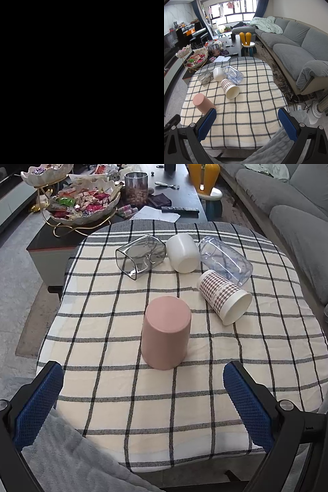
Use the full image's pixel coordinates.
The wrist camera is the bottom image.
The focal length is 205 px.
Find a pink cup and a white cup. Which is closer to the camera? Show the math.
Pink cup: at (166, 332), depth ≈ 23.9 cm
White cup: at (182, 253), depth ≈ 40.1 cm
Compare the depths: 23.9 < 40.1
Answer: pink cup
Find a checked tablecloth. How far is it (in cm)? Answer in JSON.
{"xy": [112, 390], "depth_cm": 29.7}
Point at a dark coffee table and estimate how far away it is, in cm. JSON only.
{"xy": [183, 196], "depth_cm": 89.3}
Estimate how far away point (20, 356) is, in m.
0.852
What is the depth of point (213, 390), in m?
0.290
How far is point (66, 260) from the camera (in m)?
0.716
